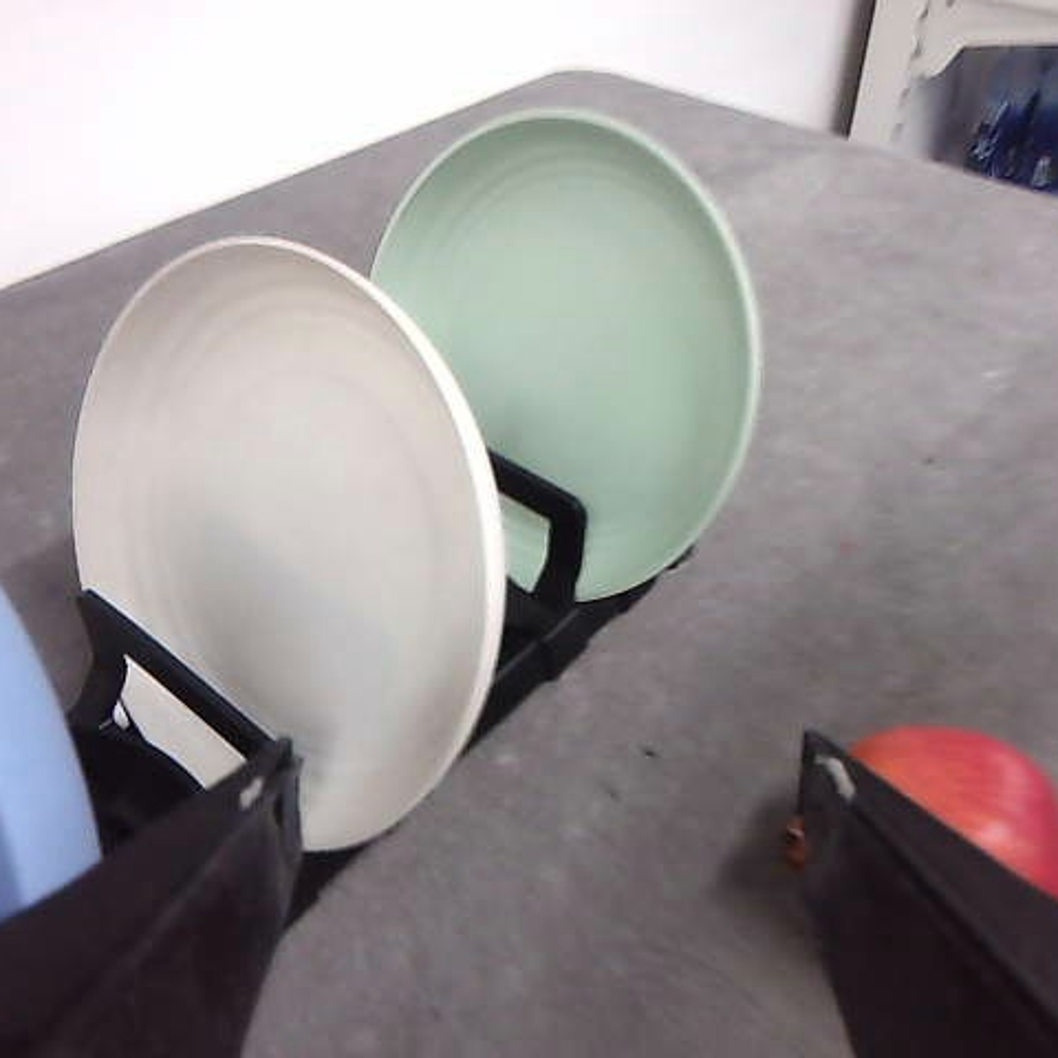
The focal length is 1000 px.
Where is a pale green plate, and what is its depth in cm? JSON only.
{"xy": [574, 274], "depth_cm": 43.7}
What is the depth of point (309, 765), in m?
0.359
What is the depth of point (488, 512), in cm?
29.1
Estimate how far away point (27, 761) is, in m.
0.201
